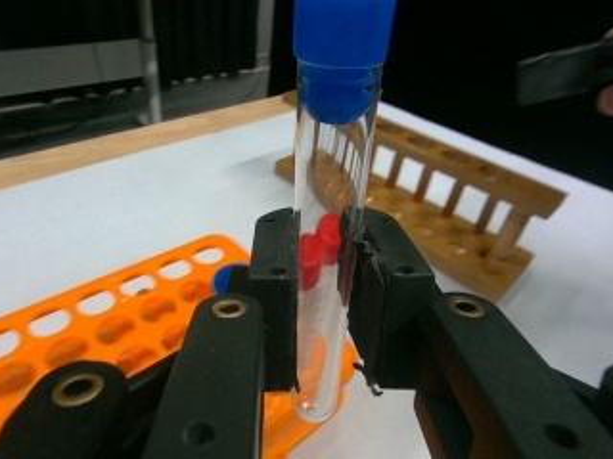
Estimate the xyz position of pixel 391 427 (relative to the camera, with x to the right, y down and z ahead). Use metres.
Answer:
(0.046, 0.107, 0.227)

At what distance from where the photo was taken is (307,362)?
3.68 inches

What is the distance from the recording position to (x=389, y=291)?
7.4 centimetres

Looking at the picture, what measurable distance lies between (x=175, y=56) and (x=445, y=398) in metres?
2.472

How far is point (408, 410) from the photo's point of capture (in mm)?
236

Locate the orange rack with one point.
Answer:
[68,326]

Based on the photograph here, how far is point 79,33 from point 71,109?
35.3 cm

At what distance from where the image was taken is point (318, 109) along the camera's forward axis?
62mm

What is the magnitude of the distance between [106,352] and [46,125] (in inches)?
77.65

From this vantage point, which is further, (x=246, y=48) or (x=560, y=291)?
(x=246, y=48)

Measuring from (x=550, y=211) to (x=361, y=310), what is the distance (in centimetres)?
23.8

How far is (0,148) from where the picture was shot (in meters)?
1.570

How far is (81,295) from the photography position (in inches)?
8.14

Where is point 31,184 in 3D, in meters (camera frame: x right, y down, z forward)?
(-0.248, -0.041, 0.360)

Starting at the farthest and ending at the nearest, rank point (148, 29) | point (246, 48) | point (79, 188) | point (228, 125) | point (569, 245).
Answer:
point (246, 48), point (148, 29), point (228, 125), point (569, 245), point (79, 188)

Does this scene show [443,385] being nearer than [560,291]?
Yes

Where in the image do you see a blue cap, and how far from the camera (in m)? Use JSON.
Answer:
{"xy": [340, 92], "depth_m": 0.060}

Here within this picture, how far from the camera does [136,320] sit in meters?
0.200

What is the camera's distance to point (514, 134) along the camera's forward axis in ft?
3.264
